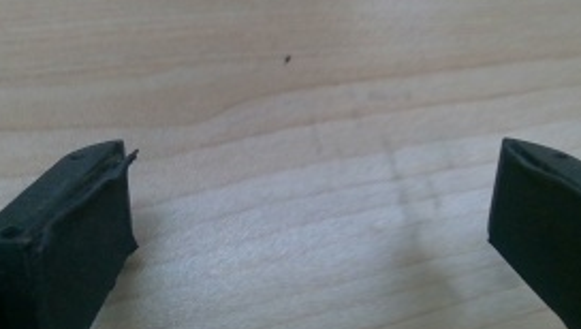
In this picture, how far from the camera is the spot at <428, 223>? 12.7 cm
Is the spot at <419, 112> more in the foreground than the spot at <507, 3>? yep
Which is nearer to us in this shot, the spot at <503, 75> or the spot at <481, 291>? the spot at <481, 291>
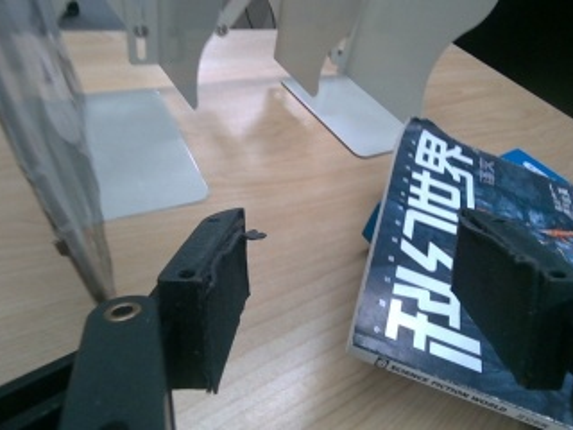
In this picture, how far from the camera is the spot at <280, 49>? 37.3 cm
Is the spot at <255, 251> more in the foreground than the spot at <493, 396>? nope
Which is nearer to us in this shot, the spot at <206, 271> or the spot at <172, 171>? the spot at <206, 271>
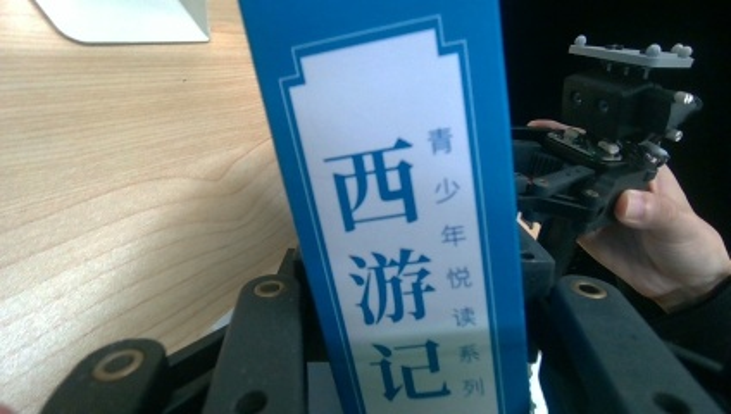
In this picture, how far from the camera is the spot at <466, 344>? 6.2 cm
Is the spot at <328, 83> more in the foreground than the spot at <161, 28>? yep
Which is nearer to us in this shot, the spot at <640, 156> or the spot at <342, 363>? the spot at <342, 363>
